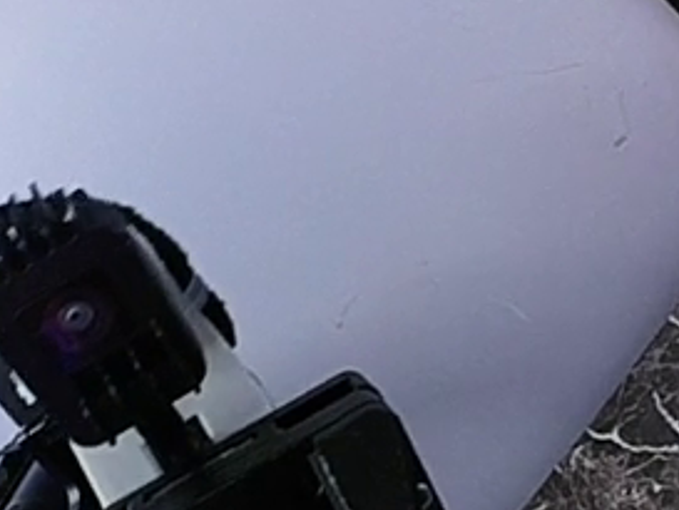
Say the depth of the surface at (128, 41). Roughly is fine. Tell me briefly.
Around 646 mm.
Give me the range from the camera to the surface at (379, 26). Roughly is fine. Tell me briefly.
Approximately 680 mm.
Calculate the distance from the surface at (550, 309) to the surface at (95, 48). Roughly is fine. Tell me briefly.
Roughly 435 mm.
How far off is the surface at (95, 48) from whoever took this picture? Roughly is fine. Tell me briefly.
Looks like 641 mm.
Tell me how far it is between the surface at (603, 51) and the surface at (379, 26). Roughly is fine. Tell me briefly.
My estimate is 201 mm.
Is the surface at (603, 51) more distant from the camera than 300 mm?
yes
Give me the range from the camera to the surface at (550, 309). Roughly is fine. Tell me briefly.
Estimated at 721 mm.
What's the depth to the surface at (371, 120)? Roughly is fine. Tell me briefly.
Roughly 683 mm from the viewpoint.
